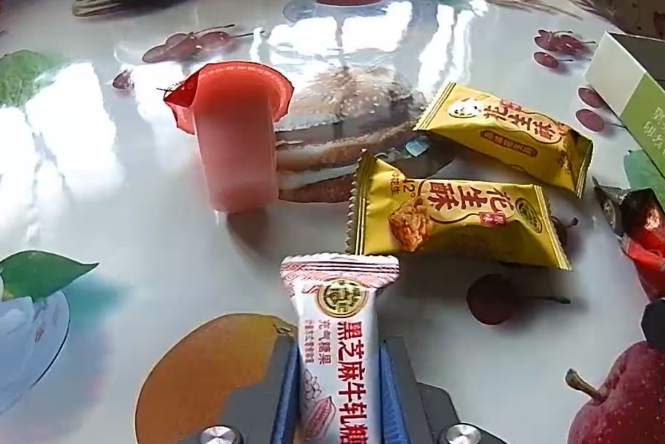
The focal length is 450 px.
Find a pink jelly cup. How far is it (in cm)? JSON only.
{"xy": [234, 102], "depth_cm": 14.3}
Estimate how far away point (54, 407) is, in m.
0.11
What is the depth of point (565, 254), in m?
0.16
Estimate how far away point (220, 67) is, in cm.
14.2
